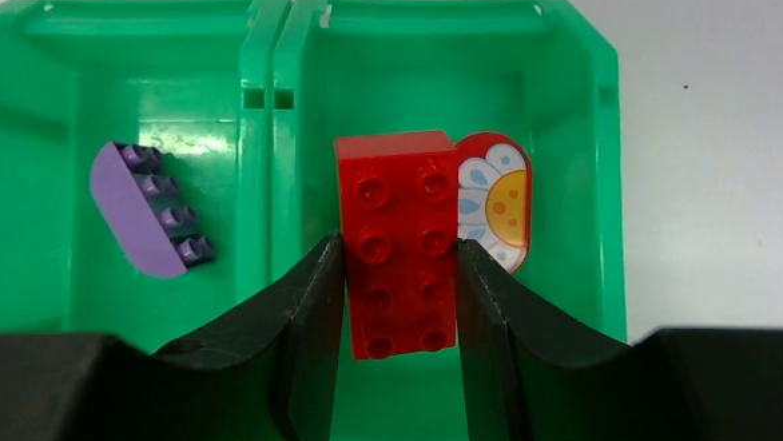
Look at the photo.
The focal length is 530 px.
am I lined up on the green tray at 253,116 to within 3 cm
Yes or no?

no

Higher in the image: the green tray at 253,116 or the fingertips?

the green tray at 253,116

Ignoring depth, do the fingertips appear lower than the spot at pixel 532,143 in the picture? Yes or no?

yes

